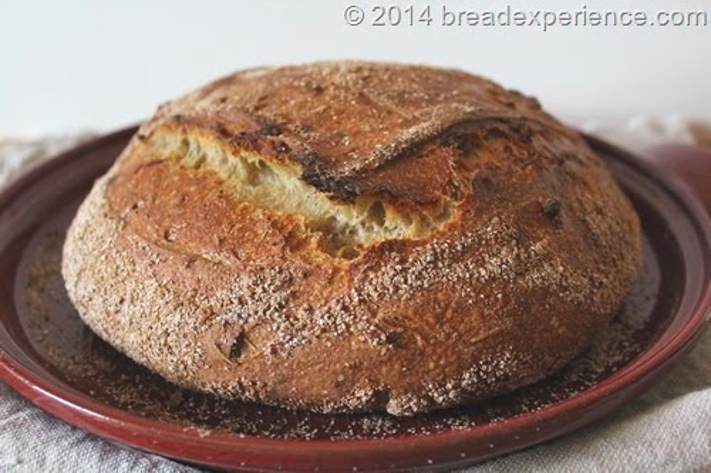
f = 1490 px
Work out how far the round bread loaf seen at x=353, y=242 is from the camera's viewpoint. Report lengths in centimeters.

61.2 cm

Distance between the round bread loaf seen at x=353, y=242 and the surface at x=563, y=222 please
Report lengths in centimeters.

9.0 cm

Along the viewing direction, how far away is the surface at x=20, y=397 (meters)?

0.624 m

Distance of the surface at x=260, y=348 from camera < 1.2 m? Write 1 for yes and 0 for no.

1

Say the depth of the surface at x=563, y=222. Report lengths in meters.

0.626 m

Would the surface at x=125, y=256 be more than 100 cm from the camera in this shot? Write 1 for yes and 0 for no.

0

